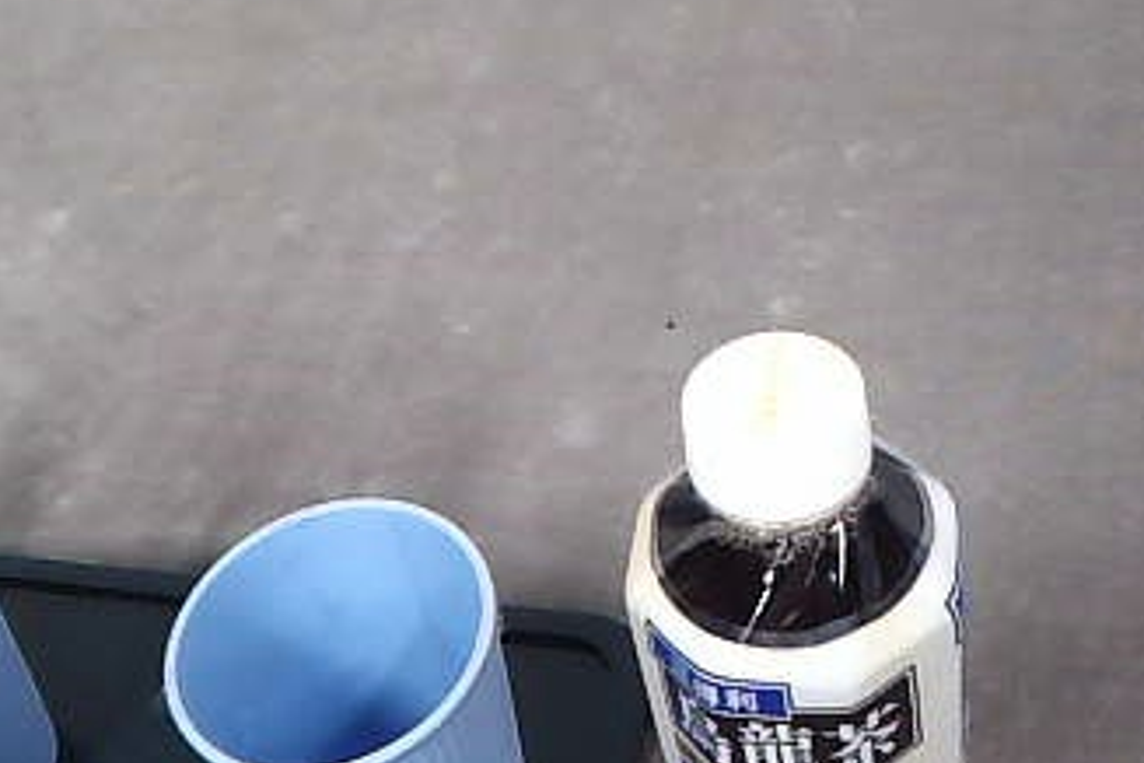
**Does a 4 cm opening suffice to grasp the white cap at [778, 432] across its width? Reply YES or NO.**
YES

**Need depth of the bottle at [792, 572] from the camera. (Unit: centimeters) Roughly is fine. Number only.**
27

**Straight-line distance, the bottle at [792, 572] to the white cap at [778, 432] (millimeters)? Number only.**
27

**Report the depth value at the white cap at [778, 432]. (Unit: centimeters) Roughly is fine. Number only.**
26

